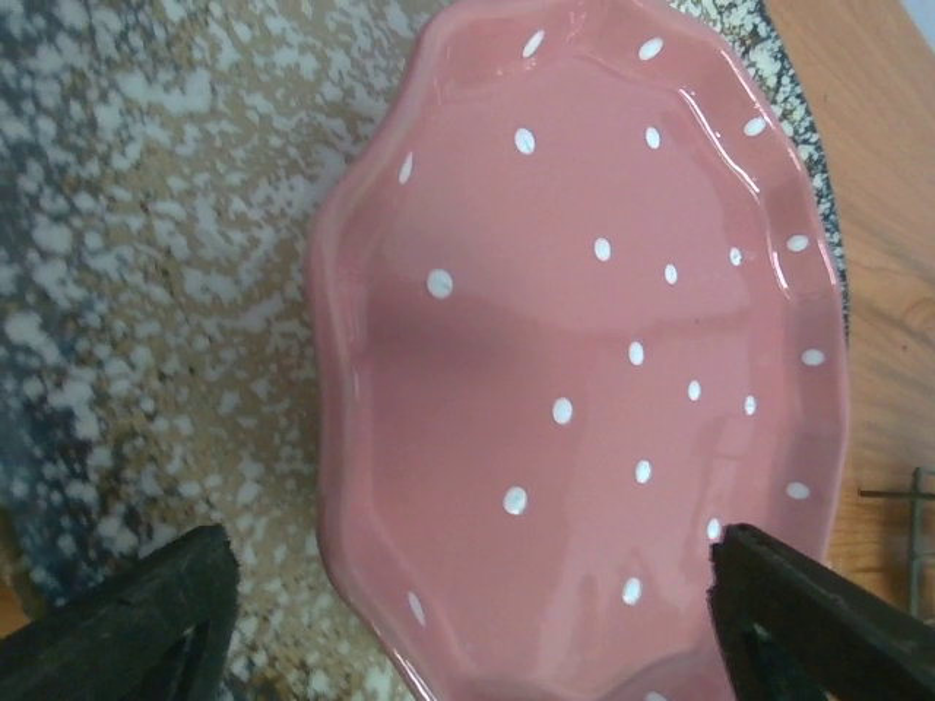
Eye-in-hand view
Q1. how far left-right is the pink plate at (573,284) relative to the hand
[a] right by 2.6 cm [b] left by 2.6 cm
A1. a

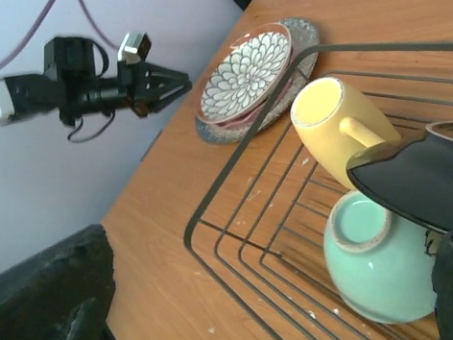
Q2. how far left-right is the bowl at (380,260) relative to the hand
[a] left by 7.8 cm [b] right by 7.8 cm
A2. b

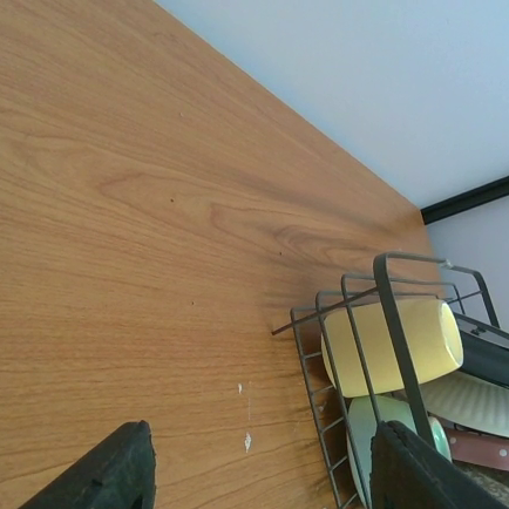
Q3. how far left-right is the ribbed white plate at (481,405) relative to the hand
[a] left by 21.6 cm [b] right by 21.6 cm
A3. b

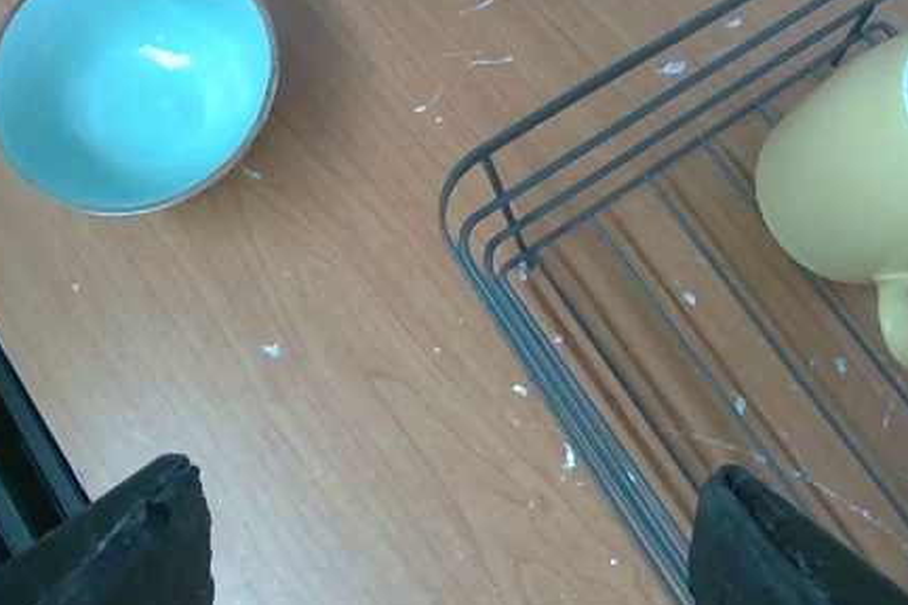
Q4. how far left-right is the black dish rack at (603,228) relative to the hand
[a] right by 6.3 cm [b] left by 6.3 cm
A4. a

